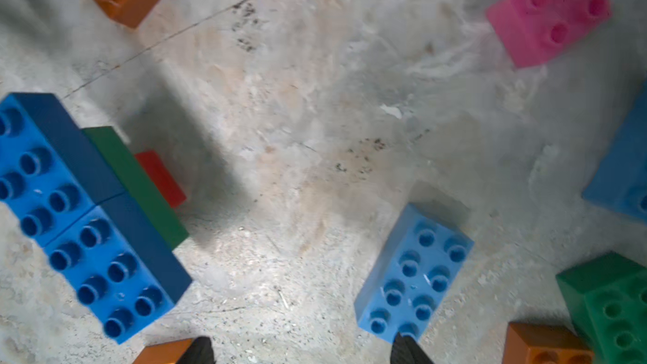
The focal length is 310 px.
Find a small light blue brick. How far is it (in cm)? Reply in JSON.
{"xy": [425, 251], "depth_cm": 15.4}
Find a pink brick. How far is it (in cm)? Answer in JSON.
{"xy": [558, 7], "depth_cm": 13.0}
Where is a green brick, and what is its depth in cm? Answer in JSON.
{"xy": [611, 291], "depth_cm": 15.1}
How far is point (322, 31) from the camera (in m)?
0.157
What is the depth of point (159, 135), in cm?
17.2
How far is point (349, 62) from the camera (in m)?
0.159
